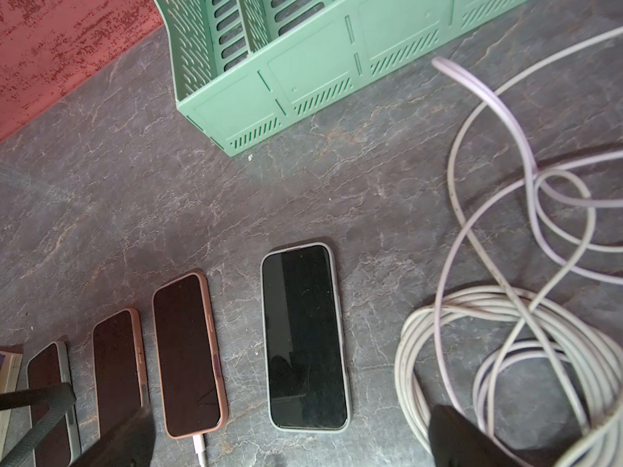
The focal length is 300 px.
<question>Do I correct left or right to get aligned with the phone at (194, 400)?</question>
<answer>left</answer>
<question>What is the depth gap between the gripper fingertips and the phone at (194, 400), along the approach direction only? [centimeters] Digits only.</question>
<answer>14.5</answer>
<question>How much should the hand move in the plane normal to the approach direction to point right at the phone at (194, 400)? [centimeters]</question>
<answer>left 9.6 / down 16.6</answer>
